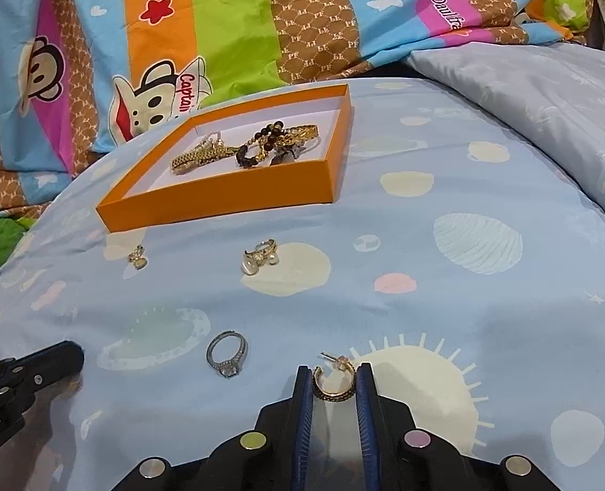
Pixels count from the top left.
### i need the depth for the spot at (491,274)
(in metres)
0.142 m

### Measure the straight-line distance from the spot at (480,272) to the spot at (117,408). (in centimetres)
19.5 cm

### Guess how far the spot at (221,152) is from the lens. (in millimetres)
328 mm

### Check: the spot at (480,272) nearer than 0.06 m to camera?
no

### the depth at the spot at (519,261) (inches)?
5.6 in

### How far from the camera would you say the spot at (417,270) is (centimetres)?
15.5 cm

